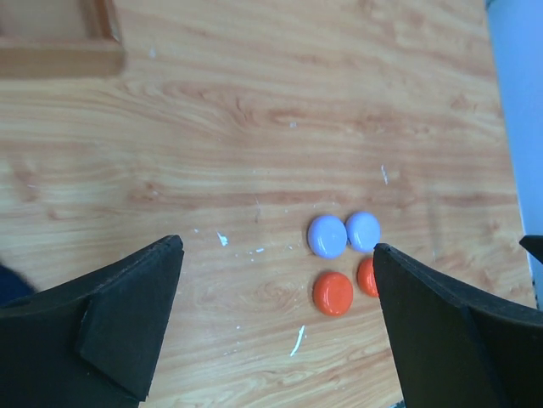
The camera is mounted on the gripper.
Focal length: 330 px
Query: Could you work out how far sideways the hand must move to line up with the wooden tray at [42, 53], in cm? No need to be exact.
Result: left by 17 cm
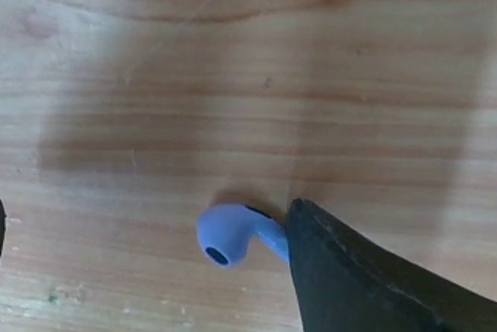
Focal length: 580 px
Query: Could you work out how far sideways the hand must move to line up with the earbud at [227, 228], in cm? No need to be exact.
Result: right by 2 cm
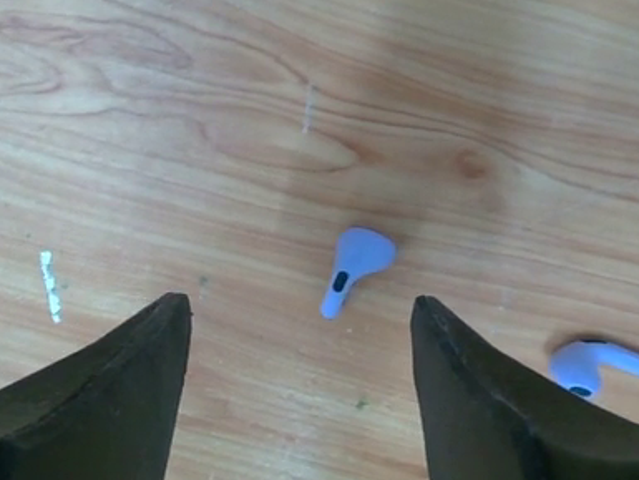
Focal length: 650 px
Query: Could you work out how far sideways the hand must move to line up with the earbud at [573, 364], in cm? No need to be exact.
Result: right by 8 cm
